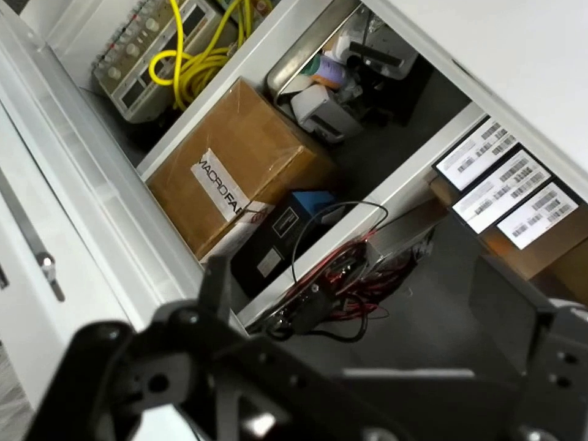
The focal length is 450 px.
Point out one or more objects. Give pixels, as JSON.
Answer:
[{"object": "cardboard box", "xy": [237, 165]}]

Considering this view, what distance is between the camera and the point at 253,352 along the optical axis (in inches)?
3.66

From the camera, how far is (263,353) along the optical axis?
93mm

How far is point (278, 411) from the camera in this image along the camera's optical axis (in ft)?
0.261

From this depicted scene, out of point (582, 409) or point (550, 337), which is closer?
point (582, 409)

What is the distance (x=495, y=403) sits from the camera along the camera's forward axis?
90mm

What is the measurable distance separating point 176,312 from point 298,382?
43 millimetres

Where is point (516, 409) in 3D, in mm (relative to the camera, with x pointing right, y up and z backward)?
(37, -32, -78)

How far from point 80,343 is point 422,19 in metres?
0.520

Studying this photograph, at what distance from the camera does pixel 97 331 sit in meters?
0.103

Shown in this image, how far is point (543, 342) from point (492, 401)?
0.020m

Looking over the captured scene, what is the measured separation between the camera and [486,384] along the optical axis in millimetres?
96

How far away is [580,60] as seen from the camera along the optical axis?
45.8 cm

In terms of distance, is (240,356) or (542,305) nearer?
(240,356)

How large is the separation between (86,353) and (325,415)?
2.21 inches

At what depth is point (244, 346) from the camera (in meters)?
0.095

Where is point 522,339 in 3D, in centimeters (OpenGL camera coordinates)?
(6.5, -3.4, -13.4)
